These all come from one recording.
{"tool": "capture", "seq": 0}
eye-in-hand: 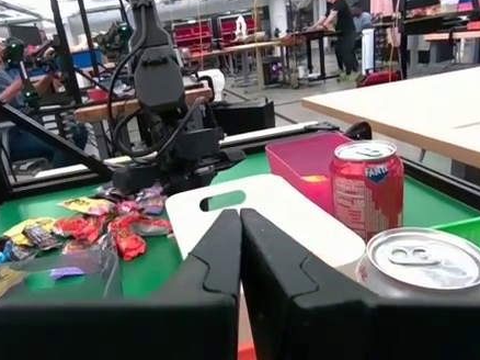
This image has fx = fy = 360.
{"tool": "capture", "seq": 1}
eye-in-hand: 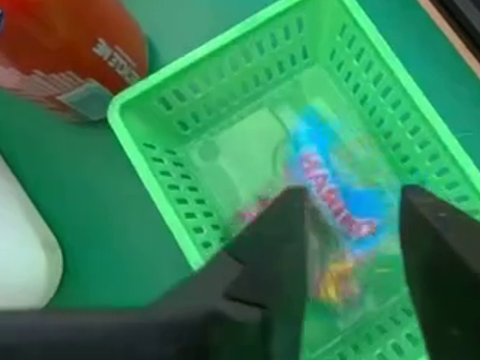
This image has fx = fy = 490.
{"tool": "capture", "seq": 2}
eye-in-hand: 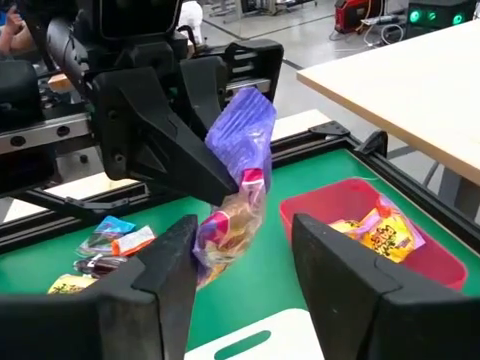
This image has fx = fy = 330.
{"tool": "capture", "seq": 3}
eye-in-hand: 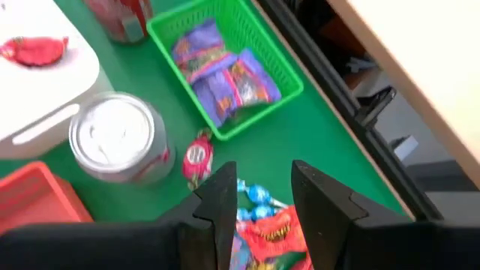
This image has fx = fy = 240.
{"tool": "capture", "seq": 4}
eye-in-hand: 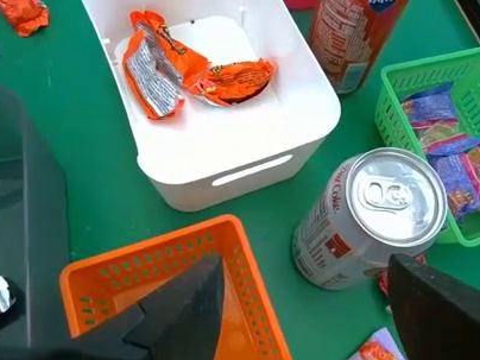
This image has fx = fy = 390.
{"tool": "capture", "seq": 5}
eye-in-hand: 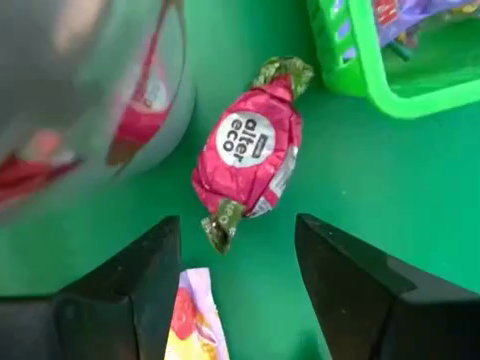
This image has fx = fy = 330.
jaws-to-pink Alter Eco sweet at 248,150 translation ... right by 0.5 cm, up by 2.5 cm, forward by 1.4 cm
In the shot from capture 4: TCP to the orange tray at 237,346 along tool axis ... 13.0 cm
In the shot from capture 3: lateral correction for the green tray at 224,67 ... left
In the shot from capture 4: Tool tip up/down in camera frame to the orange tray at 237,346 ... down
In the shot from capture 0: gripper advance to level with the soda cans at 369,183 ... 19.7 cm
